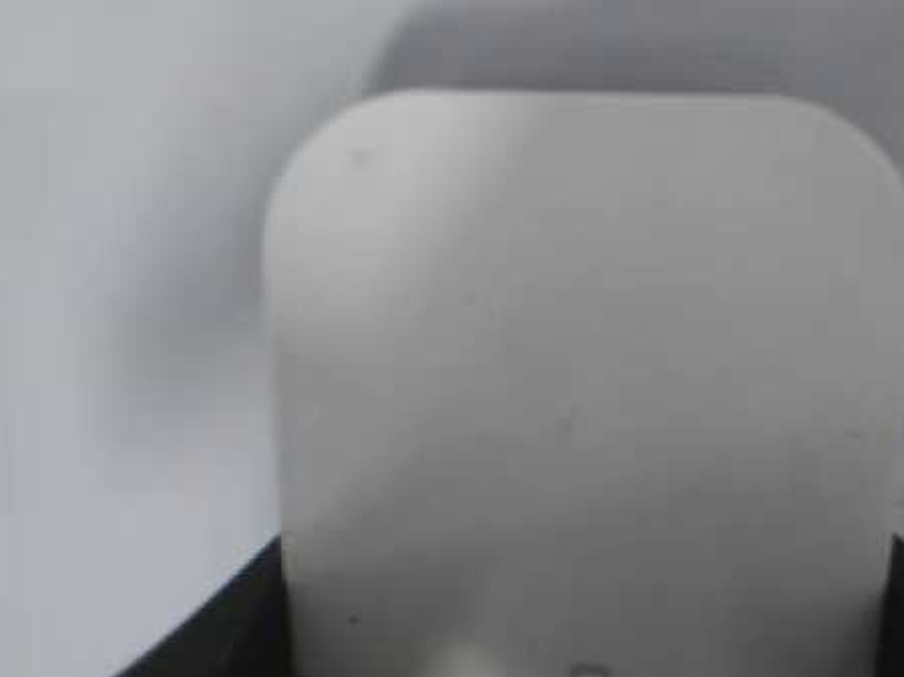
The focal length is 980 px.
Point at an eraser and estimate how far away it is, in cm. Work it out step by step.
Pixel: (589, 396)
Edges: (280, 495), (894, 495)
Apparent span = 894 - 280 = 614 px
Real span ≈ 5.9 cm
Distance = focal length · real span / apparent span = 980 · 5.9 / 614 = 9.4 cm
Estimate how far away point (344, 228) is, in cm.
8.8
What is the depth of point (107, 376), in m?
0.15
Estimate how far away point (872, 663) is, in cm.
10.1
